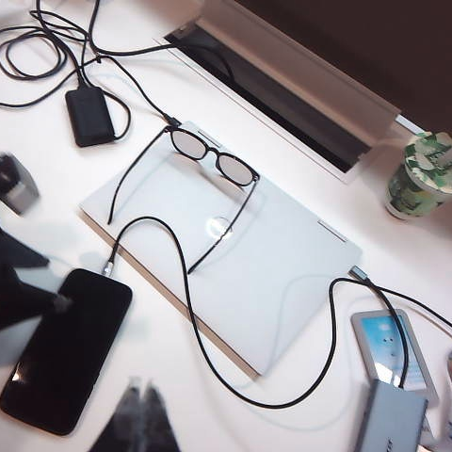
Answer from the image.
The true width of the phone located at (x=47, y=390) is 3.2 inches.
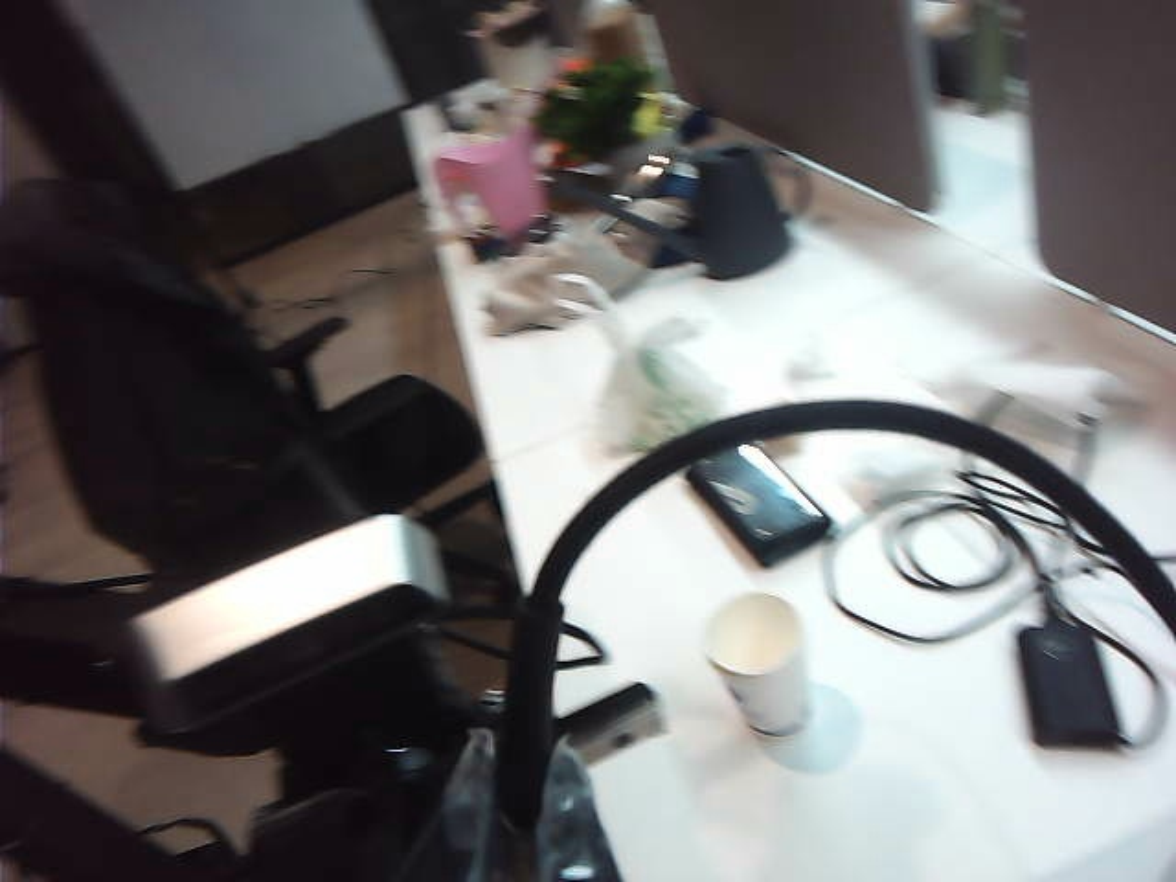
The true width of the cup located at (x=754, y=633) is 2.4 inches.
